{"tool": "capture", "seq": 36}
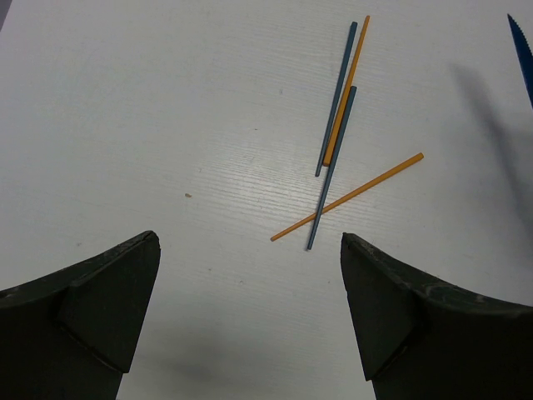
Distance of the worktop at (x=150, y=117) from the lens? 0.351 meters
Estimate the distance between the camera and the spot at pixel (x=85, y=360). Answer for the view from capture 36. 0.088 meters
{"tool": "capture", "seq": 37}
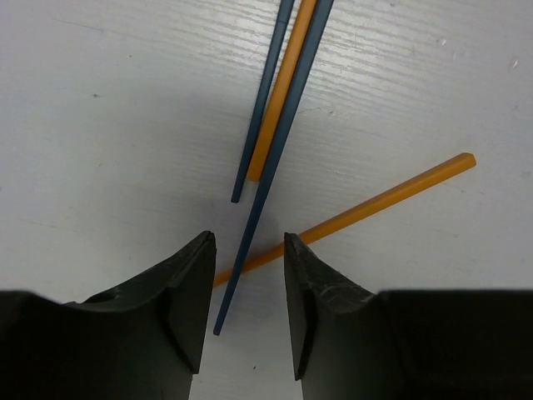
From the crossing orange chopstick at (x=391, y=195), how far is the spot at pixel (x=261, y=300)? 0.091 meters
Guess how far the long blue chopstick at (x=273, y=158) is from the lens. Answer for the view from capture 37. 0.158 meters
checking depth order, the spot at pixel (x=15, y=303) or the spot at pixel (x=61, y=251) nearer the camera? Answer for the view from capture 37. the spot at pixel (x=15, y=303)
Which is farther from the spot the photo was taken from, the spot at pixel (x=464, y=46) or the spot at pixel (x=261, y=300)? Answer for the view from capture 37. the spot at pixel (x=261, y=300)
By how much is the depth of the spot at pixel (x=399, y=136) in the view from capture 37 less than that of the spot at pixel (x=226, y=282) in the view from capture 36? 0.173 meters
